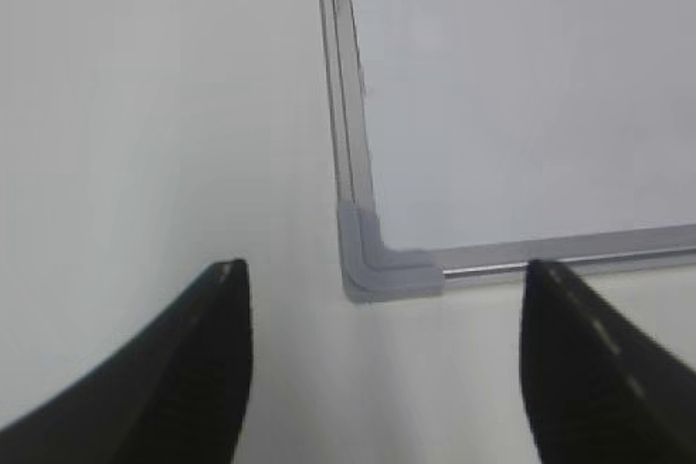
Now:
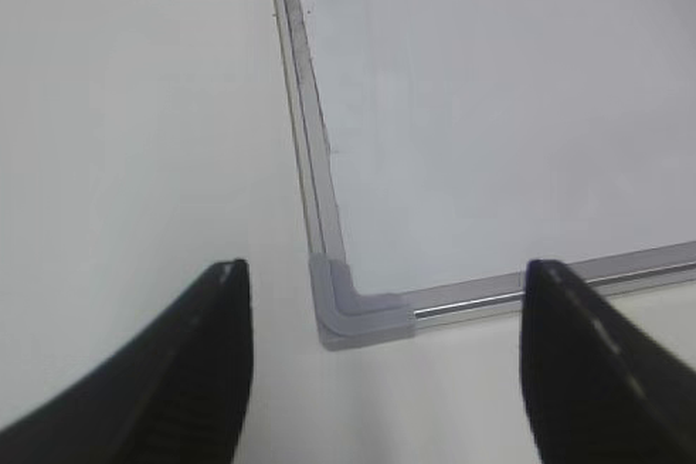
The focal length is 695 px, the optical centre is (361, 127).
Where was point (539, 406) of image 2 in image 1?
on the gripper
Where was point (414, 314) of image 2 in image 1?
[443, 274]
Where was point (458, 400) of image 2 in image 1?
[482, 365]
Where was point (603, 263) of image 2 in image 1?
[641, 235]
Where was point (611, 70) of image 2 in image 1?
[672, 23]
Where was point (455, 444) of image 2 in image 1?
[476, 409]
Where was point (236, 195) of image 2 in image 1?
[263, 132]
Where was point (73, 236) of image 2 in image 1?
[94, 163]
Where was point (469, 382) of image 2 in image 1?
[495, 347]
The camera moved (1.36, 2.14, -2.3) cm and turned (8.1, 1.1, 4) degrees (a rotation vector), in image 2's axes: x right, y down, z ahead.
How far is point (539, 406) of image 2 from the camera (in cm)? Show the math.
Match in image 1: it moves with the camera, so can't triangulate
Depth ≈ 10.9 cm
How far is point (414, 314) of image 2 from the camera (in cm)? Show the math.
Match in image 1: (443, 274)
Lens distortion: small
With the camera's turn undone = (443, 274) rotated by (-8.1, -1.1, -4) degrees = (446, 374)
Disparity in y = 374 - 314 = 60 px
Pixels from centre = 374 - 127 = 247 px
Depth = (focal length * move down - pixels from centre * move ahead) / disparity = (695 * 2.14 - 247 * (-2.3)) / 60 = (1487.3 - (-568.1)) / 60 = 2055.4 / 60 = 34.3 cm
